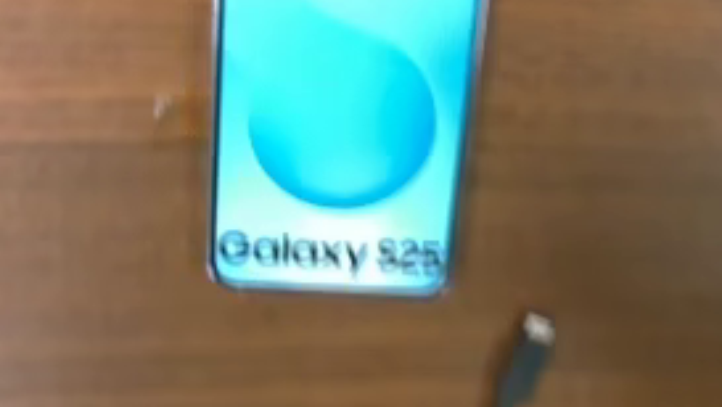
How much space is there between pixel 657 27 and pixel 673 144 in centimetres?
3.7

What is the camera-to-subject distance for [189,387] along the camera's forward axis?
0.893ft

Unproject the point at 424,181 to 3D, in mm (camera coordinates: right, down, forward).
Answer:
(19, -7, 251)

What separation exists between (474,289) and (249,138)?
0.09 metres

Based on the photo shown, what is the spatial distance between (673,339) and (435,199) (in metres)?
0.10

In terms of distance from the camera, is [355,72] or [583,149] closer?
[355,72]

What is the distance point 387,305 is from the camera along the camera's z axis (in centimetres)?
27.0

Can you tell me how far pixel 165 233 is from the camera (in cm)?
25.7

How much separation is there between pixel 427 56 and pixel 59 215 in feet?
0.37

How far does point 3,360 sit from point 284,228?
91mm

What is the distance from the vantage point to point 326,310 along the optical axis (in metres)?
0.27

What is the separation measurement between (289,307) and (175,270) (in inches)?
1.38

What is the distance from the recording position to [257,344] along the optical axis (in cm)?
27.0

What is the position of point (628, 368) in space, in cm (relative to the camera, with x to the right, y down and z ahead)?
(9.2, 5.7, 28.6)

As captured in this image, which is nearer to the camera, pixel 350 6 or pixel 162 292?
pixel 350 6

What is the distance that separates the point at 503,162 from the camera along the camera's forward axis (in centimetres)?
25.9

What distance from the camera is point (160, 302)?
263 mm

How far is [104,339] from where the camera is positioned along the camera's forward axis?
0.869 ft

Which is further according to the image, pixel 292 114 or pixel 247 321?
pixel 247 321

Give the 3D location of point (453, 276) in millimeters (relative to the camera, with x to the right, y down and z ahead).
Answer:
(30, 23, 269)

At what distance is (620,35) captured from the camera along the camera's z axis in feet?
0.82
